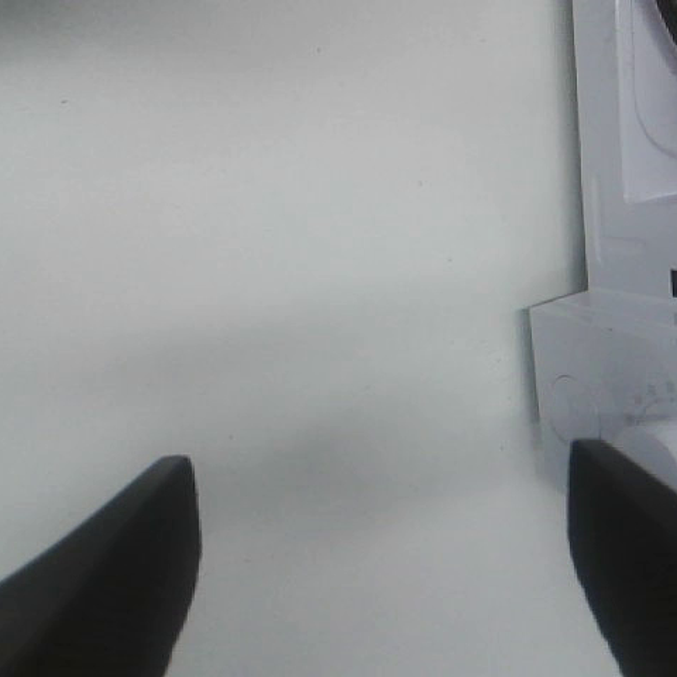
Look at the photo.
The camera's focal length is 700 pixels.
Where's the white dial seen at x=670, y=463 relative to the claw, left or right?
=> I'm going with right.
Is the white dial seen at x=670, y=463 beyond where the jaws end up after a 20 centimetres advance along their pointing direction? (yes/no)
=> No.
